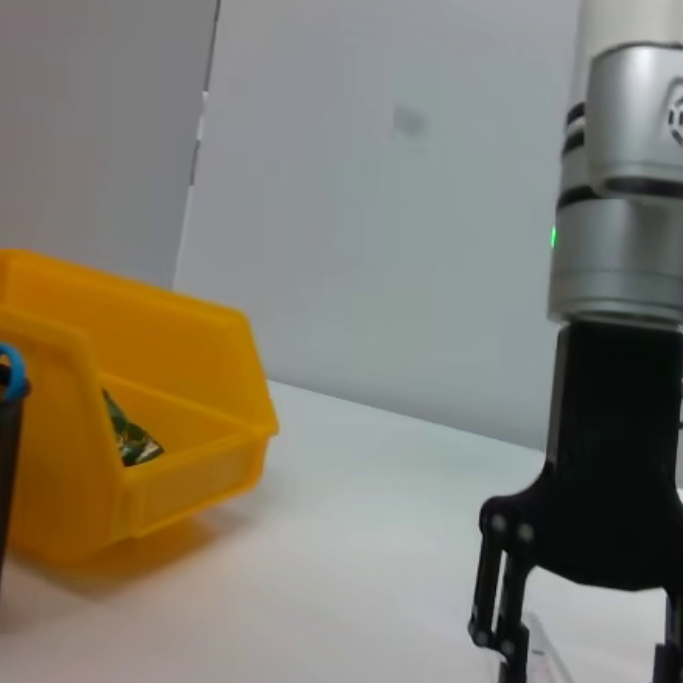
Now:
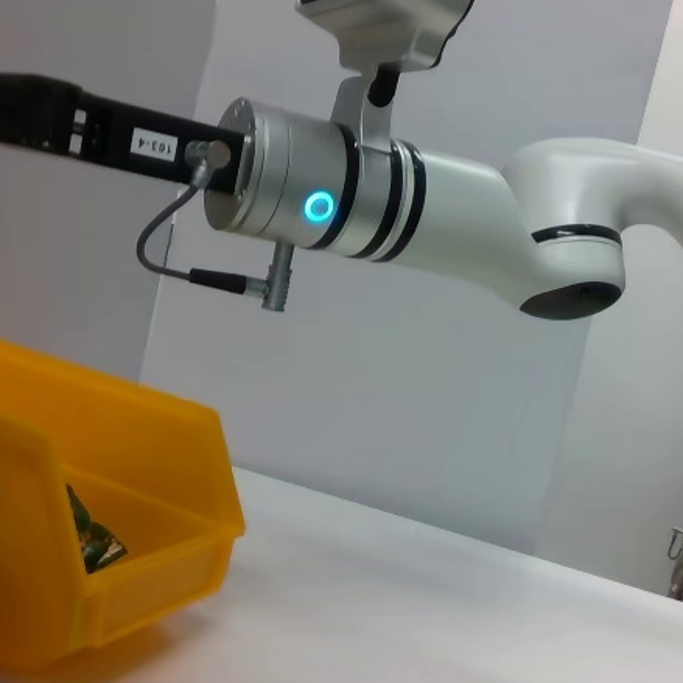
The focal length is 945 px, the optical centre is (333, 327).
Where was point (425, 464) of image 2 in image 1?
[459, 371]
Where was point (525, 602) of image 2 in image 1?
hidden
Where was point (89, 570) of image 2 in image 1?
[126, 465]
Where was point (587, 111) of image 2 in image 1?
hidden
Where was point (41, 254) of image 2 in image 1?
[67, 168]
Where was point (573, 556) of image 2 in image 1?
hidden
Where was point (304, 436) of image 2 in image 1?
[337, 347]
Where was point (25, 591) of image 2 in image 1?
[66, 486]
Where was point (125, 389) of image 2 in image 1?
[155, 296]
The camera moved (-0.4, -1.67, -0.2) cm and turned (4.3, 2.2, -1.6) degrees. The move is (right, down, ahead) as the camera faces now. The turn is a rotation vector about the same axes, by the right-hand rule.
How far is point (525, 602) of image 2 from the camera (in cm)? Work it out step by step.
Match in image 1: hidden, so can't triangulate
Depth ~ 69.7 cm
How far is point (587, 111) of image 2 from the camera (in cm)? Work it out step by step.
Match in image 1: hidden, so can't triangulate
Depth ~ 81.7 cm
